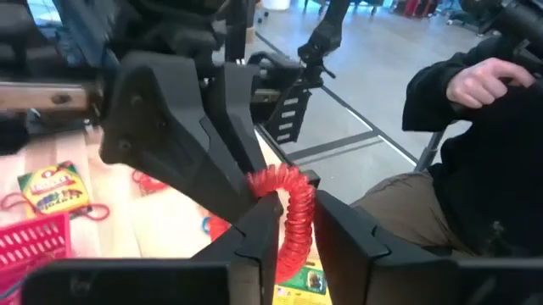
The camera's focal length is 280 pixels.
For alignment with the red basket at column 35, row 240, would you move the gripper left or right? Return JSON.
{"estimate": "left"}
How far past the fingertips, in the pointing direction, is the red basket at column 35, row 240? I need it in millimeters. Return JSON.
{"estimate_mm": 175}
